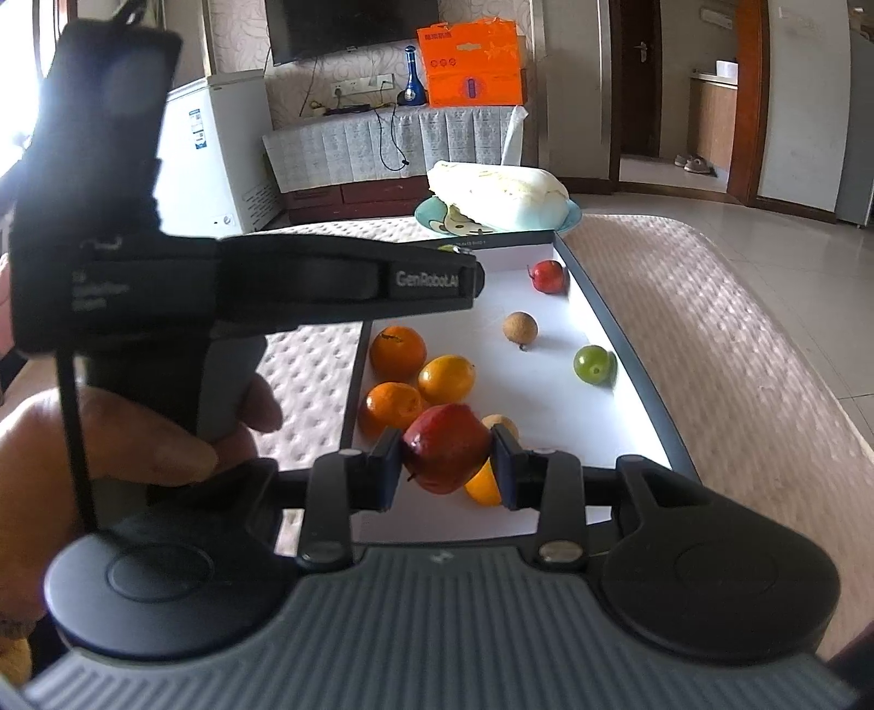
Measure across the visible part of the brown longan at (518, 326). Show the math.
Physical size ≈ 2.9 cm
Edges: (505, 316), (535, 340)
Apparent size = √((535 − 505)² + (340 − 316)²) = 38 px
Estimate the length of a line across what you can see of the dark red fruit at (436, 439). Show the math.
Physical size ≈ 2.5 cm
Edges: (416, 419), (474, 476)
Apparent size = √((474 − 416)² + (476 − 419)²) = 81 px
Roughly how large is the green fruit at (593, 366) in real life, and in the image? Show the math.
Physical size ≈ 2.6 cm
Edges: (591, 384), (596, 346)
Apparent size = √((596 − 591)² + (384 − 346)²) = 38 px
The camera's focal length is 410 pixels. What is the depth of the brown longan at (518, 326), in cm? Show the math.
Distance from the camera = focal length × physical size / apparent size = 410 × 2.9 / 38 = 31.3 cm
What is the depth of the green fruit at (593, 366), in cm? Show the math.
Distance from the camera = focal length × physical size / apparent size = 410 × 2.6 / 38 = 28.1 cm
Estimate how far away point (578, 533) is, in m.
0.061
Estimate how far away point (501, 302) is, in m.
0.367
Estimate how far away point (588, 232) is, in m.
0.487
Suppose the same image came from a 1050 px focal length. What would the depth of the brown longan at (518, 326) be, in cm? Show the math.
Distance from the camera = focal length × physical size / apparent size = 1050 × 2.9 / 38 = 80.1 cm
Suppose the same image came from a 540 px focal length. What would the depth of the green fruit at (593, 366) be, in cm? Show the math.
Distance from the camera = focal length × physical size / apparent size = 540 × 2.6 / 38 = 36.9 cm
